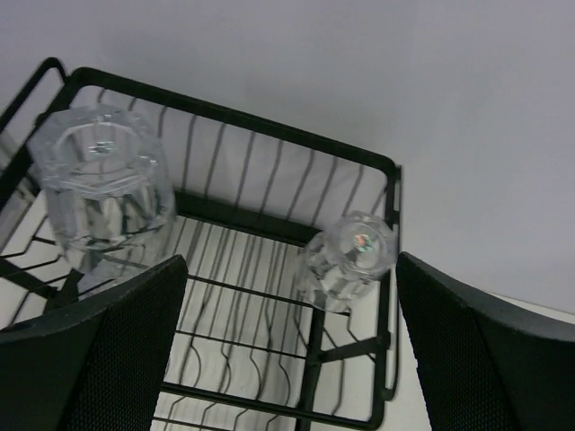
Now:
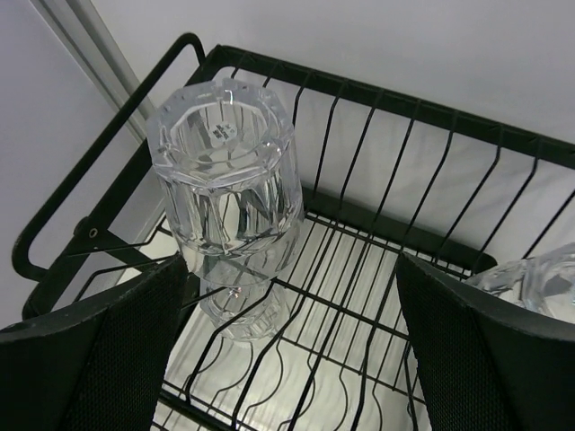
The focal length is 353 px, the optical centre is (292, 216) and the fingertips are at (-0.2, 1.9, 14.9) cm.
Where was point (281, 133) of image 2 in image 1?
[153, 147]
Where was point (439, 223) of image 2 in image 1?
[281, 209]
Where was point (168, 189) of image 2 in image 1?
[55, 197]
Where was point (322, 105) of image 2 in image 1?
[182, 118]
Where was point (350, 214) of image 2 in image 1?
[215, 209]
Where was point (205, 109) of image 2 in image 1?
[81, 129]
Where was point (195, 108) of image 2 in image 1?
[73, 128]
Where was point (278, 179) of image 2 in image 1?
[154, 184]
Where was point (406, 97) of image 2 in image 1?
[248, 115]
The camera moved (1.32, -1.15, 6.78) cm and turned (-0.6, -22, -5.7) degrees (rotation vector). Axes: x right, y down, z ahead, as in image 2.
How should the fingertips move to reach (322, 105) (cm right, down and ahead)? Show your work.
Match in image 1: (182, 118)
Lens distortion: small
With the camera's turn undone = (182, 118) rotated by (0.6, 22, 5.7) degrees = (331, 114)
Shift in x = 331 − 322 = 9 px, too small to triangulate
Estimated depth ≈ 29.2 cm
Right of the camera = (x − centre x) × depth ÷ focal length = (322 − 292) × 29.2 ÷ 353 = 2.5 cm
Down from the camera = (y − centre y) × depth ÷ focal length = (105 − 216) × 29.2 ÷ 353 = -9.2 cm
Offset = (right, down, depth) − fingertips = (2.5, -9.2, 29.2) − (-0.2, 1.9, 14.9) = (2.7, -11.1, 14.3) cm
Would closing now pinch that exact spot? no
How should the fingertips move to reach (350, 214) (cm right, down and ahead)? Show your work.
Match in image 1: (215, 209)
Lens distortion: small
With the camera's turn undone = (215, 209) rotated by (0.6, 22, 5.7) degrees = (353, 205)
Shift in y = 205 − 214 = -9 px, too small to triangulate
Estimated depth ≈ 40.8 cm
Right of the camera = (x − centre x) × depth ÷ focal length = (350 − 292) × 40.8 ÷ 353 = 6.7 cm
Down from the camera = (y − centre y) × depth ÷ focal length = (214 − 216) × 40.8 ÷ 353 = -0.2 cm
Offset = (right, down, depth) − fingertips = (6.7, -0.2, 40.8) − (-0.2, 1.9, 14.9) = (6.9, -2.1, 25.9) cm
Would closing now pinch that exact spot? no
